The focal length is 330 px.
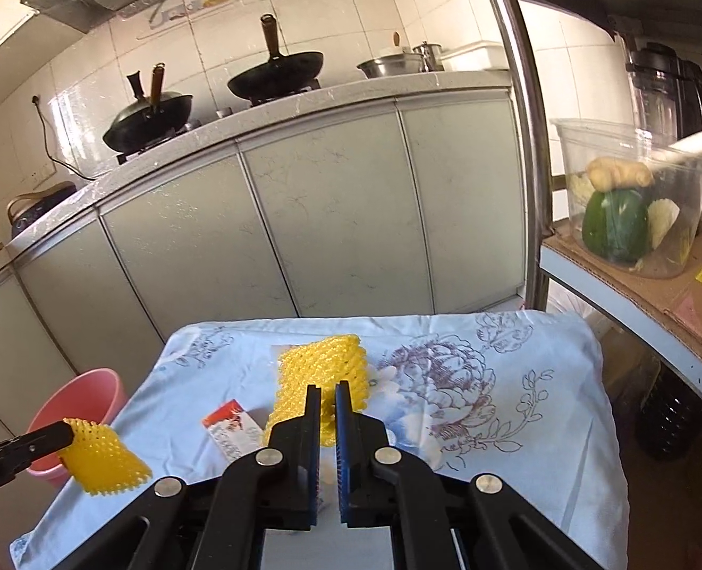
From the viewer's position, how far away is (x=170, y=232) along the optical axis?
0.710 meters

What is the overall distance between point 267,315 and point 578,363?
0.772 metres

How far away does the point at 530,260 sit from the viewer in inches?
17.18

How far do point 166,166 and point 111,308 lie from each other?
1.403 ft

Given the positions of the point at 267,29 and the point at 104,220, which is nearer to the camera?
the point at 267,29

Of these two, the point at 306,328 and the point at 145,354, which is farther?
the point at 145,354

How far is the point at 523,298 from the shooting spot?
1.091m

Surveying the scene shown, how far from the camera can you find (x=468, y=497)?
0.211 feet

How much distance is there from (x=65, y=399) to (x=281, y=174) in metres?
0.661

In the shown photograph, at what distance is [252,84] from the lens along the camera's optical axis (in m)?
0.797

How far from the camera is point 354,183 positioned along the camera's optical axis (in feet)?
2.576

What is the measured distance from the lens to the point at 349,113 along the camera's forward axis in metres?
0.709

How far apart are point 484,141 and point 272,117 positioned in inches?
22.73

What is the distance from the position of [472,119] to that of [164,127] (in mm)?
890

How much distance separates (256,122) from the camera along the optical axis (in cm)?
65.4

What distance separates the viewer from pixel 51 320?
2.228ft

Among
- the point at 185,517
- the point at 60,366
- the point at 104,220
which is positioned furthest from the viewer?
the point at 60,366

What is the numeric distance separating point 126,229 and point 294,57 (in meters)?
0.648

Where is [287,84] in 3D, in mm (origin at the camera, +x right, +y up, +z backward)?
(-175, 599, -825)

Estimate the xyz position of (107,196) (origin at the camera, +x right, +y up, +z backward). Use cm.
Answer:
(-59.0, 23.1, -61.9)

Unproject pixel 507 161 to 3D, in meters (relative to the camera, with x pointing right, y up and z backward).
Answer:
(0.475, 0.378, -0.860)

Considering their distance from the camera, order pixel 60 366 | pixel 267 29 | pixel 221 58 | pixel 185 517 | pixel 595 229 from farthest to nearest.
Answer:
pixel 221 58 > pixel 60 366 > pixel 267 29 > pixel 595 229 > pixel 185 517

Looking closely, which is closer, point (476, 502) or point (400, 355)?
point (476, 502)
